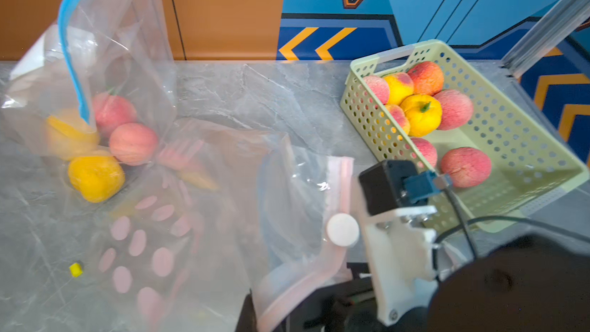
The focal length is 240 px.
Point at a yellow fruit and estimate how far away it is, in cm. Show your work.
Pixel: (421, 106)
Opposite edges: (417, 95), (428, 133)
Apparent size = sqrt((428 - 417)^2 + (133 - 95)^2) = 40 px
Physical size ≈ 6.4 cm
Distance from the camera = focal length * physical size / apparent size = 240 * 6.4 / 40 = 38.4 cm
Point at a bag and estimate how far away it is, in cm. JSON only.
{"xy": [71, 70], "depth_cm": 22.5}
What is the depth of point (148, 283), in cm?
30.6
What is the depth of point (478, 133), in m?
0.43
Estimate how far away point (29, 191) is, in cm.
35.4
